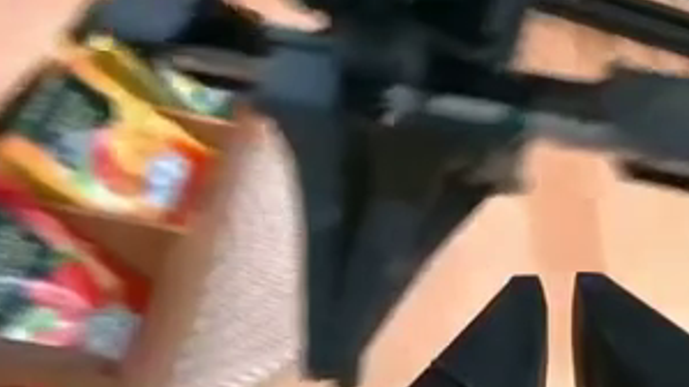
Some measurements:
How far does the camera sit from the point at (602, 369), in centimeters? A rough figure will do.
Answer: ~8 centimeters
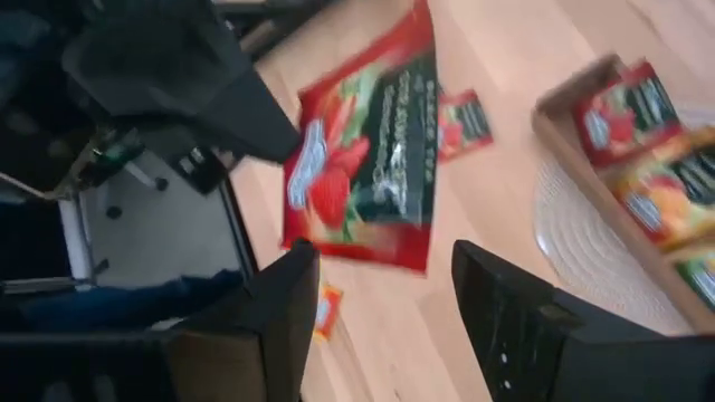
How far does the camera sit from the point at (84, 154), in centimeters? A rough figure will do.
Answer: ~17 centimeters
